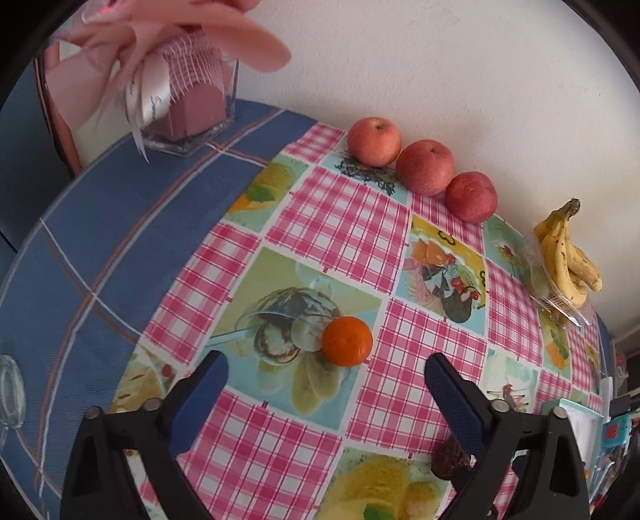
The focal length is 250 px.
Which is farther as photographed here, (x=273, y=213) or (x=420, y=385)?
(x=273, y=213)

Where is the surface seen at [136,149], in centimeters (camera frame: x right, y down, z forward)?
(-26.6, -18.8, 23.3)

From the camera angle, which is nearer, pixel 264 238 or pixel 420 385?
pixel 420 385

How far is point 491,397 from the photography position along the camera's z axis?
0.187 metres

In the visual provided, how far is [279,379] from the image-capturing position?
6.36 inches

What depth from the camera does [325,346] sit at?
16.2cm

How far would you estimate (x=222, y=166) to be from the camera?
24.2 centimetres

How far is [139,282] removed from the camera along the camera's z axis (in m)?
0.165

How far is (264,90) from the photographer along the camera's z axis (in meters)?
0.313

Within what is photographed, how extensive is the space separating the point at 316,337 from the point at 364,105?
1.089ft

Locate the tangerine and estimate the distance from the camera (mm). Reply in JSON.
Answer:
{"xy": [347, 341], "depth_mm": 157}

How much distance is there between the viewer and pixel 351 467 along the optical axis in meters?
0.141

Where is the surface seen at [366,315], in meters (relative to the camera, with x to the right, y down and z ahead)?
(0.035, 0.027, 0.198)

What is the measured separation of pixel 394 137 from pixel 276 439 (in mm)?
334

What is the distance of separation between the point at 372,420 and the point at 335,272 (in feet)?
0.408

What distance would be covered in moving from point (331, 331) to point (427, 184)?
0.728ft

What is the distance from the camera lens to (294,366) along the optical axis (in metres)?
0.169

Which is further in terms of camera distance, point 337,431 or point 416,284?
point 416,284
